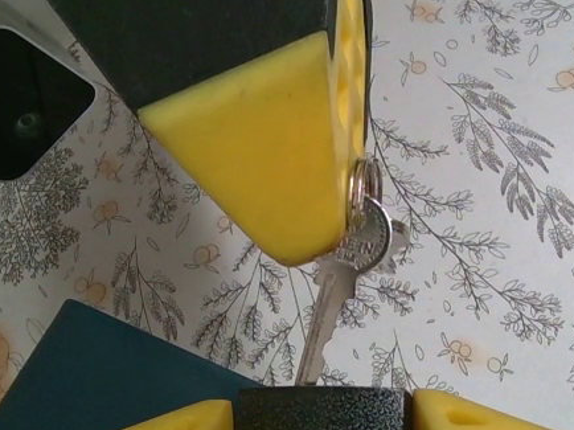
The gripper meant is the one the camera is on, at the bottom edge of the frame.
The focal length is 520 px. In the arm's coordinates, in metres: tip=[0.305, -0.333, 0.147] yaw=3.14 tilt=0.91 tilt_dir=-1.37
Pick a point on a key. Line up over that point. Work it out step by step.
Key: pixel (336, 291)
Going straight down, the gripper lands at: (319, 420)
Offset right in the picture ≈ 0.004 m
Offset up in the picture ≈ 0.025 m
Picture right, in the arm's axes = (cos(yaw), sin(yaw)) = (cos(3.14), sin(3.14)) = (-1.000, 0.002)
Picture up, in the arm's axes = (-sin(yaw), cos(yaw)) = (-0.002, -1.000)
Move = offset right · picture right + offset up · picture up = 0.004 · (-1.000, 0.002) + 0.025 · (-0.002, -1.000) = (-0.004, -0.025) m
Goal = tip + move = (0.305, -0.333) + (-0.004, -0.025) = (0.301, -0.358) m
Length of the move = √((-0.004)² + (-0.025)²) = 0.025 m
Lined up before the move (within 0.02 m)? 0.025 ≥ 0.02, so no
